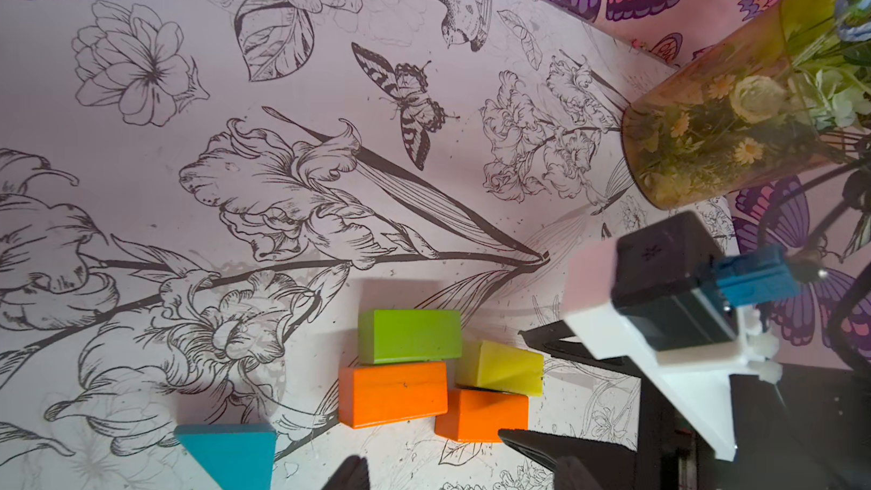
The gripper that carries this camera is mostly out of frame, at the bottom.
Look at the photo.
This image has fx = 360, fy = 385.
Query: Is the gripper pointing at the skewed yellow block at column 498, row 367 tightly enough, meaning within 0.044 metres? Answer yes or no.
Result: no
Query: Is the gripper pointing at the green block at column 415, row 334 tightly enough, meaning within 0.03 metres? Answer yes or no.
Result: no
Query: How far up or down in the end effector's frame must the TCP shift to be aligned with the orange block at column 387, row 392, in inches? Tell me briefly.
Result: It's 2.5 inches down in the gripper's frame.
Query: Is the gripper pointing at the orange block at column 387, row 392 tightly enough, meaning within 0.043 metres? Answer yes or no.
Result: no
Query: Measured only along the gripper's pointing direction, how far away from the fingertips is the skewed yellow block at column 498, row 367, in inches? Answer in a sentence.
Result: The forward offset of the skewed yellow block at column 498, row 367 from the gripper's fingertips along the gripper's axis is 5.3 inches.
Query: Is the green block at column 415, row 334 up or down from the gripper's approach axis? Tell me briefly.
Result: It's down.
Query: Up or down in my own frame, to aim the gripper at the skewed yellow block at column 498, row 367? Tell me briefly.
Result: Shift down.
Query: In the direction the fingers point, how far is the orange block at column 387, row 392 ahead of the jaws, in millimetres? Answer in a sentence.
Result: Projected onto the approach axis, the distance from the fingertips to the orange block at column 387, row 392 comes to 94 millimetres.
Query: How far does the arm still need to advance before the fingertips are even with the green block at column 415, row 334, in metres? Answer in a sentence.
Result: Only counting the approach direction, the green block at column 415, row 334 is forward of the fingertip plane by 0.122 metres.
